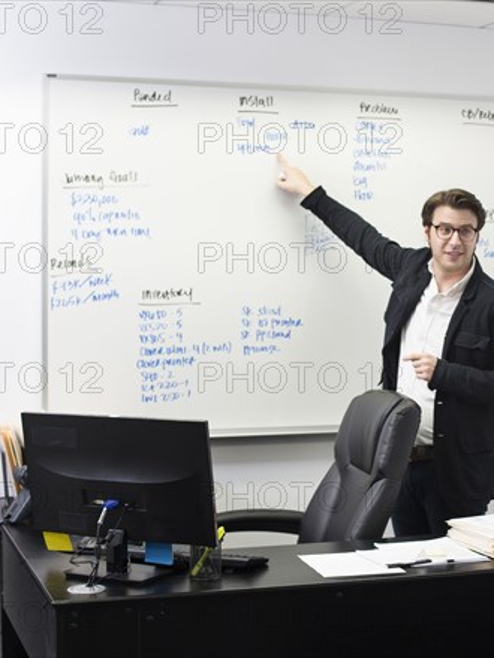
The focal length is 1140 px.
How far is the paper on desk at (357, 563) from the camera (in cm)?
296.9
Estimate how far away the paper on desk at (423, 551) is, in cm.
308.6
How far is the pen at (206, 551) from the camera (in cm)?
289.2
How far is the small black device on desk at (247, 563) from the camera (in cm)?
293.4
